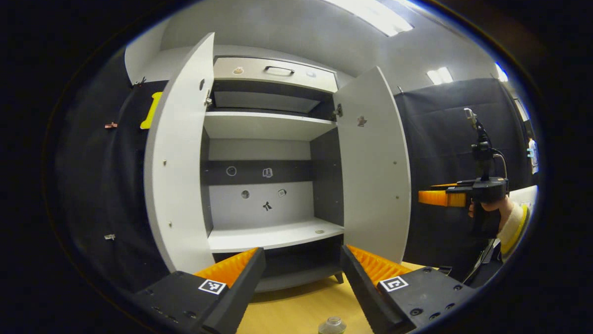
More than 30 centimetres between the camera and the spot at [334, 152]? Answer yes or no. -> yes
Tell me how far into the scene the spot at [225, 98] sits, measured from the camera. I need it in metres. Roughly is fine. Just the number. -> 0.59
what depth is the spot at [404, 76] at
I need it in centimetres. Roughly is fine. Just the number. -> 97
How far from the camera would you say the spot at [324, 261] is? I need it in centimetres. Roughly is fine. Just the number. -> 59
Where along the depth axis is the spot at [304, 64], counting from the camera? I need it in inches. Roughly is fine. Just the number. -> 22
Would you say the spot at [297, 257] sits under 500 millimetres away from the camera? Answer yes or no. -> no
